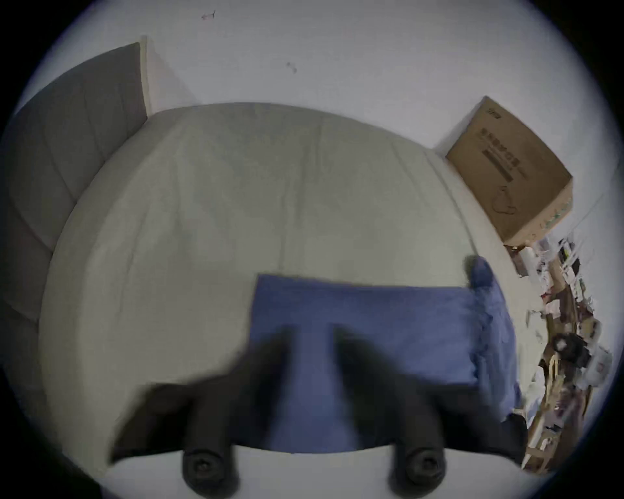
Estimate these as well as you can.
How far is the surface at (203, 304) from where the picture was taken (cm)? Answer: 18.4cm
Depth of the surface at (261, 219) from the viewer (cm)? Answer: 26.1cm
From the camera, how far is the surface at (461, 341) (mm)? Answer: 232mm
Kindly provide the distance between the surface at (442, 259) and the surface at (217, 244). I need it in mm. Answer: 406mm
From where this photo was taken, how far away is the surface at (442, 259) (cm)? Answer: 31.9cm
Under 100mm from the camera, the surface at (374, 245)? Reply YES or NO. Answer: NO
